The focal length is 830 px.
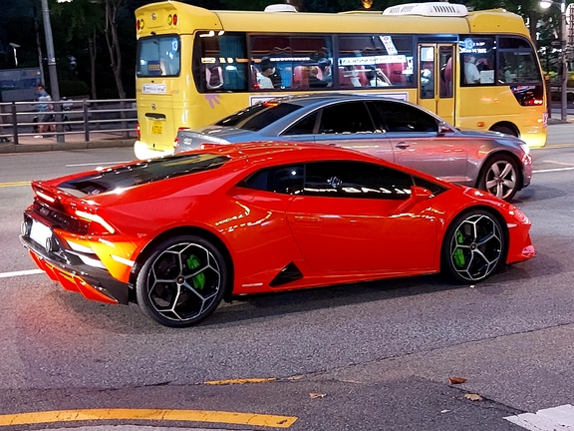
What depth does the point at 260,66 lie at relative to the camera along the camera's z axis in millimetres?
15396

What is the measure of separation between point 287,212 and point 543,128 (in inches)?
469

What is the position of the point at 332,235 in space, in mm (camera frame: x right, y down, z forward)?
(365, 164, 6721)

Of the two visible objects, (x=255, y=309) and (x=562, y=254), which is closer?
(x=255, y=309)

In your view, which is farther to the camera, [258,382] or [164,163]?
[164,163]

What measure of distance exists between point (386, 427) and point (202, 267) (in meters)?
2.24

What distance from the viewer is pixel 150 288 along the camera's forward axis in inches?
238

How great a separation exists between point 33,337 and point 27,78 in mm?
27930

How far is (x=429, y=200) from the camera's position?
7186 millimetres

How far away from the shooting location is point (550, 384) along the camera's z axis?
5.10 m

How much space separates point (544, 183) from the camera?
544 inches

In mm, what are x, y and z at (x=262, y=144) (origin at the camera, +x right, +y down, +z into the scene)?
(-224, -652, 7640)

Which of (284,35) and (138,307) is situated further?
(284,35)

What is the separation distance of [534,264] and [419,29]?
30.5ft

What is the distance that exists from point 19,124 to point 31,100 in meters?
10.6

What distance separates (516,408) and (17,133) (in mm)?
19161

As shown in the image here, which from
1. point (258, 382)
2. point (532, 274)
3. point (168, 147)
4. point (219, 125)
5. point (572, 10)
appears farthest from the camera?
point (572, 10)

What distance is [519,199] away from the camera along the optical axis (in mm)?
12243

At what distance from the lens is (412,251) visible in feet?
23.3

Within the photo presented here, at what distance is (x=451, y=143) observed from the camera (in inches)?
439

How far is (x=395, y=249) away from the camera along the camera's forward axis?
7.02m

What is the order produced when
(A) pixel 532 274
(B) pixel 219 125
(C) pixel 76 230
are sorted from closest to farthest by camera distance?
(C) pixel 76 230
(A) pixel 532 274
(B) pixel 219 125

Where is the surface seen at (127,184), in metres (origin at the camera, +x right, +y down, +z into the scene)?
(-1.25, -0.25, 6.52)
